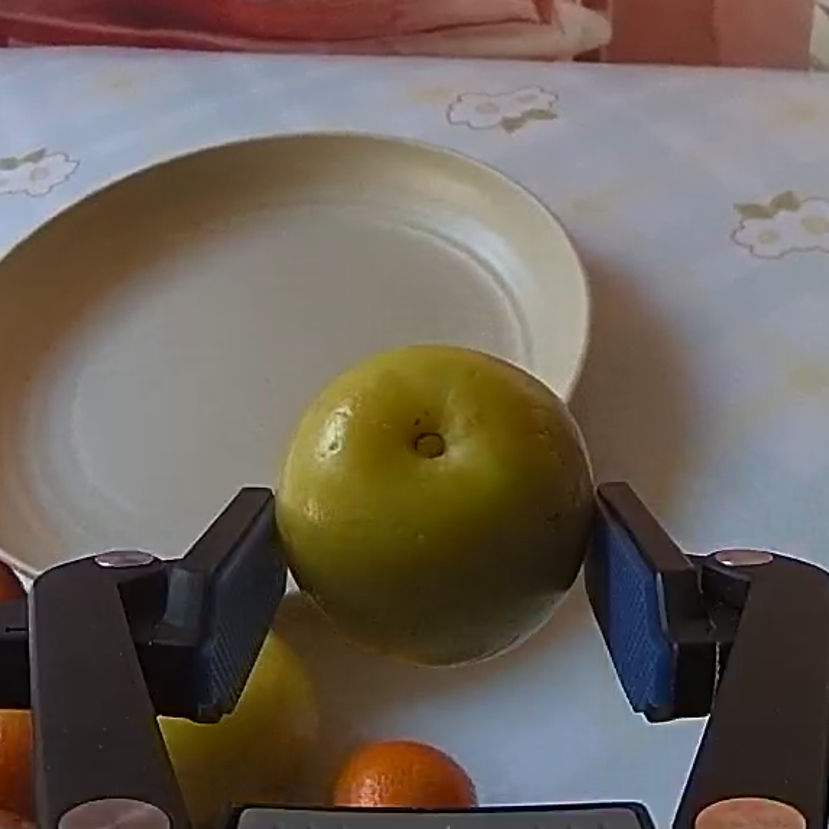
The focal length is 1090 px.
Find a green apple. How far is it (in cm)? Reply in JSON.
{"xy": [431, 495], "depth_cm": 12.2}
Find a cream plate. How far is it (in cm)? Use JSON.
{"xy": [126, 371], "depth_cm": 32.5}
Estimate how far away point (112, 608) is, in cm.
8.7
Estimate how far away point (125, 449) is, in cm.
29.9
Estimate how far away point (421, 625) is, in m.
0.123
